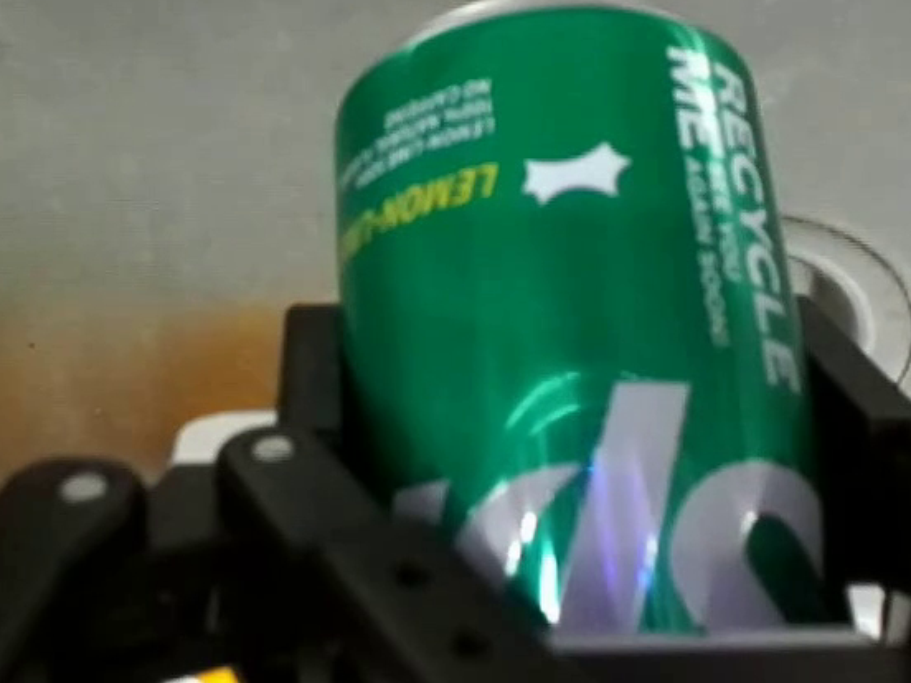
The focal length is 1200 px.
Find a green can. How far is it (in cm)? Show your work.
Pixel: (548, 284)
Edges: (346, 345), (794, 294)
Span in the image = sqrt((794 - 346)^2 + (345 - 294)^2) = 451 px
Physical span: about 5.2 cm
Distance = focal length * physical span / span in the image = 1200 * 5.2 / 451 = 13.8 cm
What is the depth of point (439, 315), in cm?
13.5
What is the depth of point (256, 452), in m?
0.12
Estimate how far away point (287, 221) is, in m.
0.26
